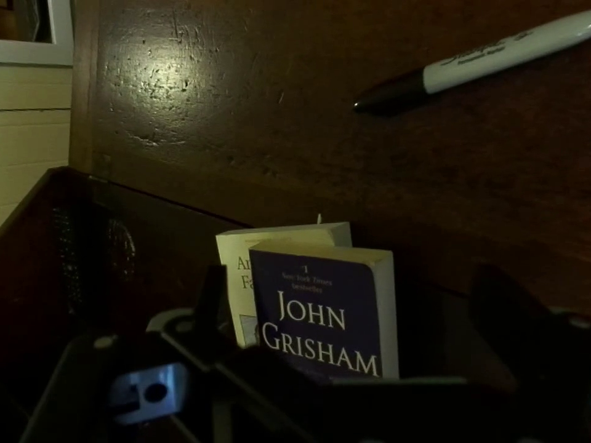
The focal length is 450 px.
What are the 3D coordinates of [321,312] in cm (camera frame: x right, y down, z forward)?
(1.7, 6.2, 30.8)

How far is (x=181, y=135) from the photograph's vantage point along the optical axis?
0.450m

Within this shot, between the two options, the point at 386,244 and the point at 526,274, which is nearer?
the point at 526,274

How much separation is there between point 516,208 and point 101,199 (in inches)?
18.67

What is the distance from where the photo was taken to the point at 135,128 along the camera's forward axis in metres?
0.500

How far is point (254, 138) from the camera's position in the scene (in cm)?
39.1

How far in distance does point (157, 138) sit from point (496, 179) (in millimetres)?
339

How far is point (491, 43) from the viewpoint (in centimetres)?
26.7

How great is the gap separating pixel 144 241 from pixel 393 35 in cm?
35.3

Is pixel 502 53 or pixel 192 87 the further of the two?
pixel 192 87

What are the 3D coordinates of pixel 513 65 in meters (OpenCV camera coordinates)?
(0.120, -0.087, 0.259)

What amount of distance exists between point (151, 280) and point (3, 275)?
219 mm

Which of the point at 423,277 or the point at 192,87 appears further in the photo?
the point at 192,87

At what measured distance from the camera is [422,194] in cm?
30.5

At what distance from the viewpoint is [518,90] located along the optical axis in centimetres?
26.1

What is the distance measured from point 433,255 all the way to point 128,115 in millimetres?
375

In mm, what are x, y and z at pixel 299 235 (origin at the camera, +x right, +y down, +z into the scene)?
(3, 10, 338)

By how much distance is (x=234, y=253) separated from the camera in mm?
390

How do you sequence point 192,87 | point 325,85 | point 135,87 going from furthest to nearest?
point 135,87
point 192,87
point 325,85

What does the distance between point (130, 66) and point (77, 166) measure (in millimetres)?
177

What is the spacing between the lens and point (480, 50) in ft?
0.867

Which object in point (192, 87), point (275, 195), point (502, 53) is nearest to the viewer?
point (502, 53)

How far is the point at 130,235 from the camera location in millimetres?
535
